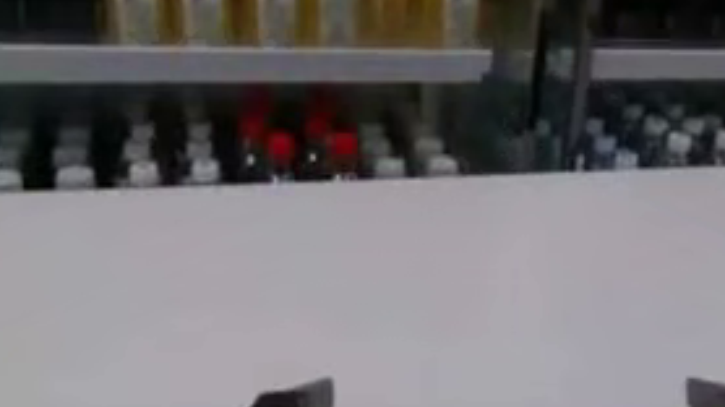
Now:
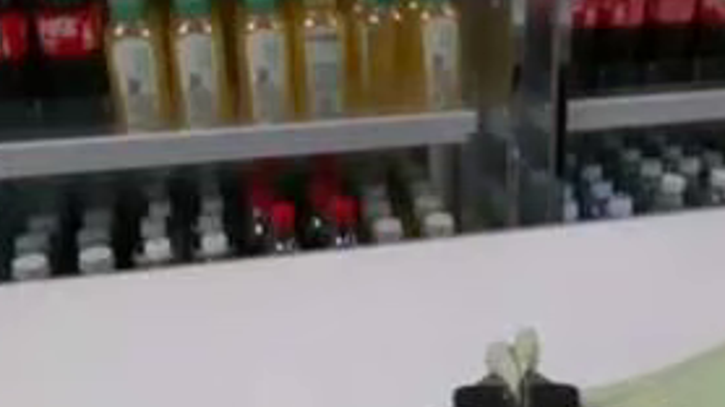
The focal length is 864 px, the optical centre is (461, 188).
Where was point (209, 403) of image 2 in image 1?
[308, 338]
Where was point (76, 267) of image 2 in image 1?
[52, 186]
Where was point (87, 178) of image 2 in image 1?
[65, 91]
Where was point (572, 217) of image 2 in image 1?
[581, 168]
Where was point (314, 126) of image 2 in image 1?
[321, 53]
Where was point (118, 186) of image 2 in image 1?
[95, 103]
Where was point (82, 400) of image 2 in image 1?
[155, 327]
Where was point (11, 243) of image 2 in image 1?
out of view
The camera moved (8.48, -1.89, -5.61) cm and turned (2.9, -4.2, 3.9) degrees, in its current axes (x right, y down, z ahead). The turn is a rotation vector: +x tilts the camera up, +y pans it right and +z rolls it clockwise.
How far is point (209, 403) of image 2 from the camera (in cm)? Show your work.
Match in image 1: (308, 338)
Lens distortion: small
With the camera's turn undone = (308, 338) rotated by (-2.9, 4.2, -3.9) degrees = (383, 390)
Disparity in x = 383 - 209 = 174 px
Pixels from centre = 383 - 461 = -78 px
Depth = (focal length · move right - pixels from centre · move ahead) / disparity = (864 · 8.48 - (-78) · (-5.61)) / 174 = (7326.72 - 437.58) / 174 = 6889.14 / 174 = 39.6 cm
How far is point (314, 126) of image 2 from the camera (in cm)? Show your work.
Match in image 1: (321, 53)
Lens distortion: small
With the camera's turn undone = (321, 53) rotated by (-2.9, 4.2, -3.9) degrees = (379, 106)
Disparity in x = 379 - 314 = 65 px
Pixels from centre = 379 - 461 = -82 px
Depth = (focal length · move right - pixels from centre · move ahead) / disparity = (864 · 8.48 - (-82) · (-5.61)) / 65 = (7326.72 - 460.02) / 65 = 6866.7 / 65 = 105.6 cm
